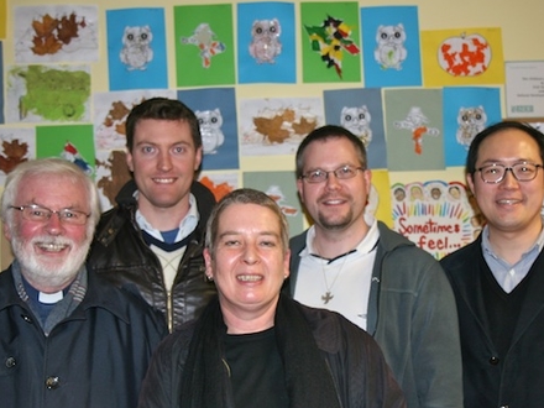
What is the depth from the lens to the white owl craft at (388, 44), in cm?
286.7
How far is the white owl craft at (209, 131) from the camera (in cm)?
284.4
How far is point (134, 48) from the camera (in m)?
2.83
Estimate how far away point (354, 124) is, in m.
2.85
